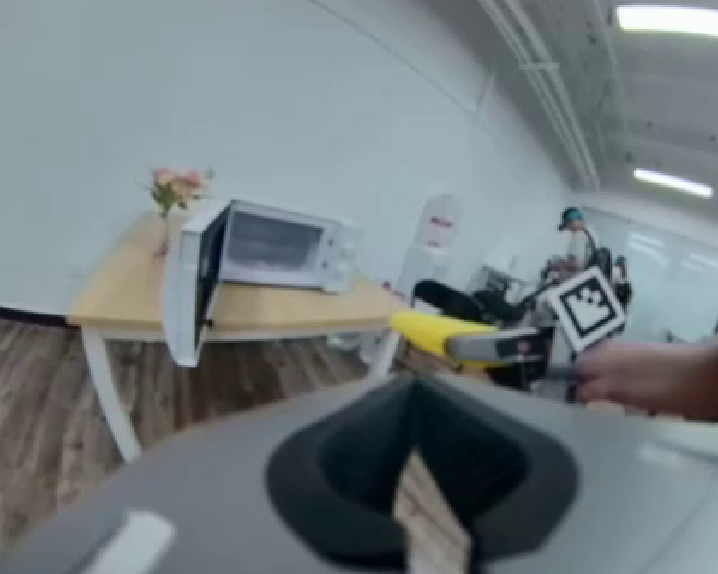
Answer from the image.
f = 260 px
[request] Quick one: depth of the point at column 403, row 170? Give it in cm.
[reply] 189.5
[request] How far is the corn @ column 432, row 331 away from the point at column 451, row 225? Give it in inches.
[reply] 79.6
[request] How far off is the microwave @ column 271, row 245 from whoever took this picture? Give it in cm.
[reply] 85.9
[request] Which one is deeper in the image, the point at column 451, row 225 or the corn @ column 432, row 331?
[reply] point at column 451, row 225
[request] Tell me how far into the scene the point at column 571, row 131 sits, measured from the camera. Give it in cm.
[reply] 231.4
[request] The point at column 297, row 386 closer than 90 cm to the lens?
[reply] no
